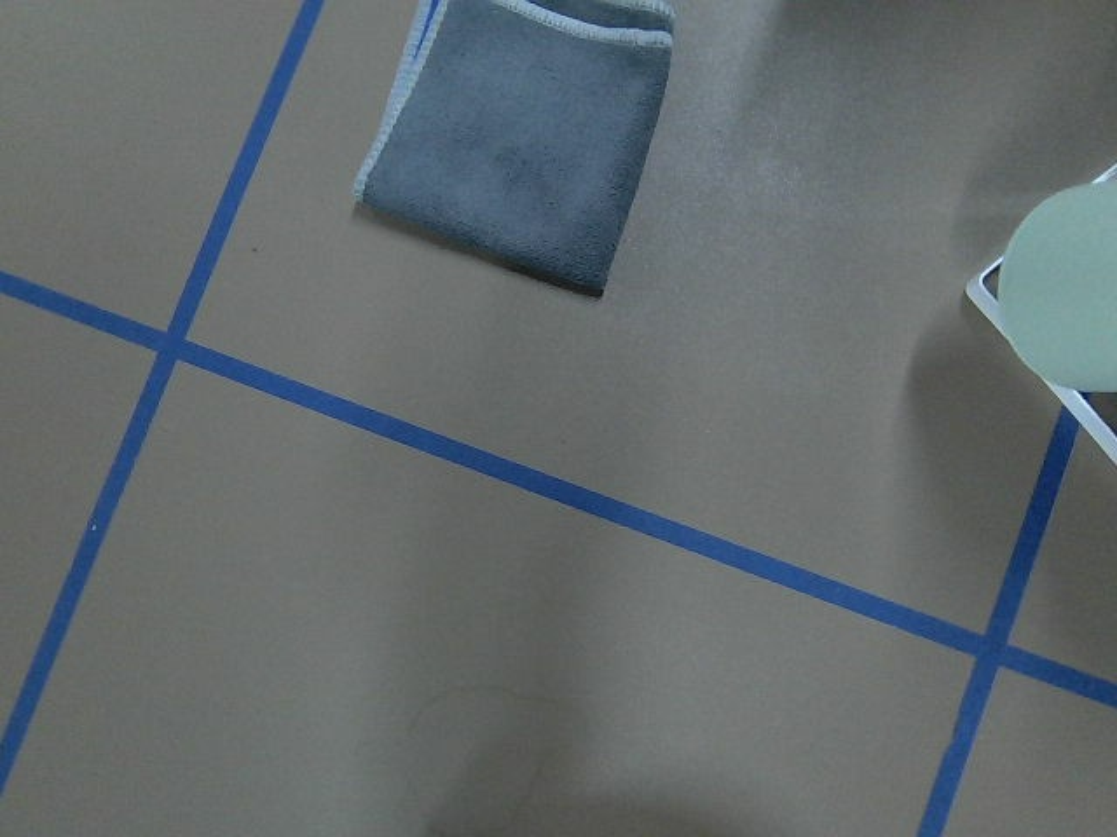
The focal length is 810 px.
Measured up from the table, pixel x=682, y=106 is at 0.0 cm.
